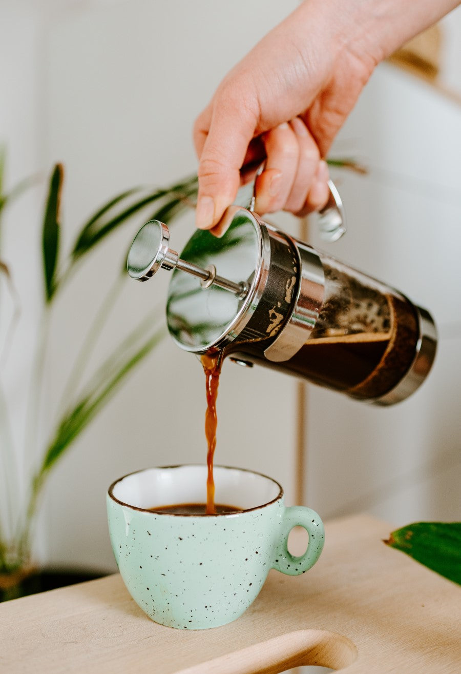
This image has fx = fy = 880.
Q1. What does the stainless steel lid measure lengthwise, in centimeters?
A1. 8.1 centimeters.

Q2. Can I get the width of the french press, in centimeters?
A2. 10.7 centimeters.

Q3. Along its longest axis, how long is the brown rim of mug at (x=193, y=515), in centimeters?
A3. 9.3 centimeters.

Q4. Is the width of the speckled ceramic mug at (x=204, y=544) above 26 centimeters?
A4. No.

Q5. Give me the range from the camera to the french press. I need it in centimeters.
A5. 47.8 centimeters.

